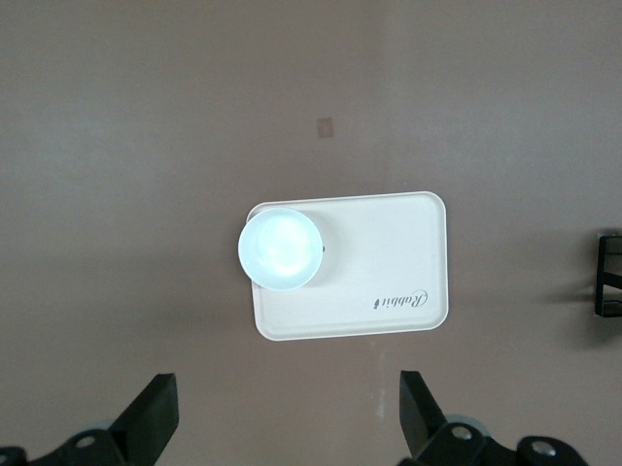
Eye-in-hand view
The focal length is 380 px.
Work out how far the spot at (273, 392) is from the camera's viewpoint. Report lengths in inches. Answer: Roughly 24.3 inches.
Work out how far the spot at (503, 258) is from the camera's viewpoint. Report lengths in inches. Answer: Roughly 23.3 inches.
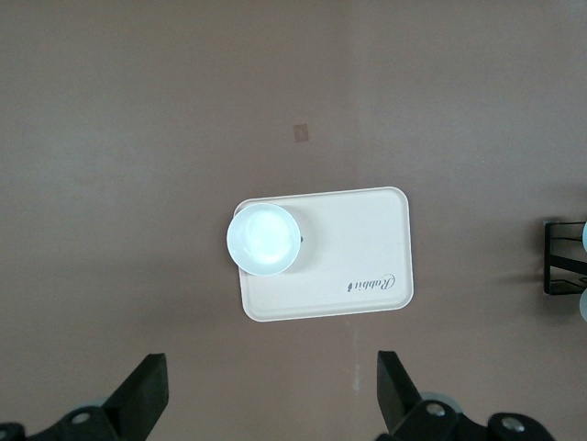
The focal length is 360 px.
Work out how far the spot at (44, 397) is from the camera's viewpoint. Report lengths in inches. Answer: Roughly 25.7 inches.
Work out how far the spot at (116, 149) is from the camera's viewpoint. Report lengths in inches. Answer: Roughly 24.2 inches.
